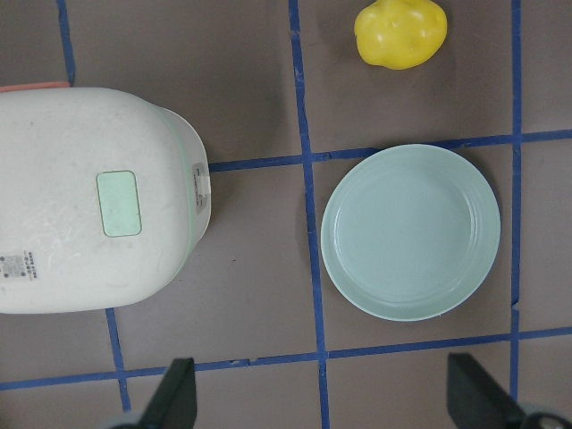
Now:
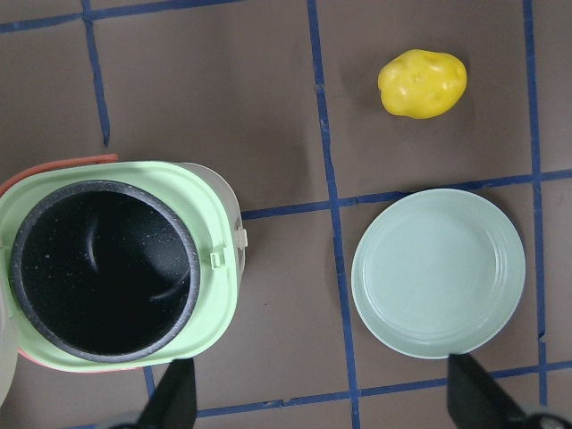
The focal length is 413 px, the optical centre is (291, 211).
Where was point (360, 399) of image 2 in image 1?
[328, 361]
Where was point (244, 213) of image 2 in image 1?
[213, 164]
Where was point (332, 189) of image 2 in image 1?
[306, 142]
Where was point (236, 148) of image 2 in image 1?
[206, 96]
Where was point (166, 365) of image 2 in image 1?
[130, 319]
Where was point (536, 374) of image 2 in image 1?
[508, 343]
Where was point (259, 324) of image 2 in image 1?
[226, 281]
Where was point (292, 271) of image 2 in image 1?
[262, 227]
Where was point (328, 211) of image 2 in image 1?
[300, 166]
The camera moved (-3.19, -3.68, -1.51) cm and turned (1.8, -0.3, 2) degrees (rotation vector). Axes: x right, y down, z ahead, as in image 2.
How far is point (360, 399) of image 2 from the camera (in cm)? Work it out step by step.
Same point in image 1: (328, 361)
Lens distortion: small
With the camera's turn undone = (328, 361) rotated by (-1.8, 0.3, -2) degrees = (336, 374)
Shift in y = 374 - 399 = -25 px
Pixels from centre = 374 - 211 = 163 px
Depth = (focal length · move down - pixels from centre · move ahead) / shift = (413 · (-3.68) - 163 · (-1.51)) / (-25) = (-1519.84 - (-246.13)) / (-25) = -1273.71 / (-25) = 50.9 cm
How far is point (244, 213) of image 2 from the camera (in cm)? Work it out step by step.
Same point in image 1: (213, 164)
Lens distortion: small
With the camera's turn undone = (213, 164) rotated by (-1.8, 0.3, -2) degrees = (214, 180)
Shift in y = 180 - 213 = -33 px
Pixels from centre = 180 - 211 = -31 px
Depth = (focal length · move down - pixels from centre · move ahead) / shift = (413 · (-3.68) - (-31) · (-1.51)) / (-33) = (-1519.84 - 46.81) / (-33) = -1566.65 / (-33) = 47.5 cm
